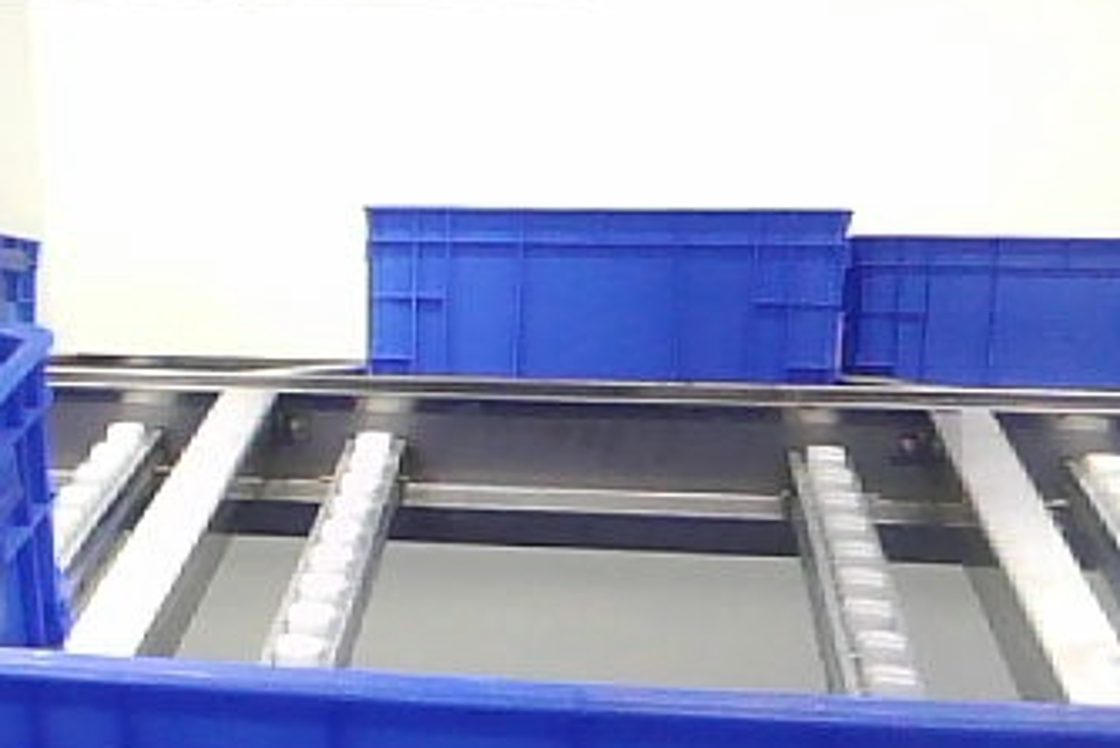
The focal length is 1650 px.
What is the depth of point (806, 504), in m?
1.057
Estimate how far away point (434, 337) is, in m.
1.530
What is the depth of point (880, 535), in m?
1.099
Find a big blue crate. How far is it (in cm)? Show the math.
Pixel: (474, 293)
Edge pixels: (369, 293), (839, 297)
Size in pixels = √((839 - 369)² + (297 - 293)²) = 470 px
True size ≈ 42.3 cm
Depth = focal length × true size / size in pixels = 1650 × 42.3 / 470 = 148.5 cm
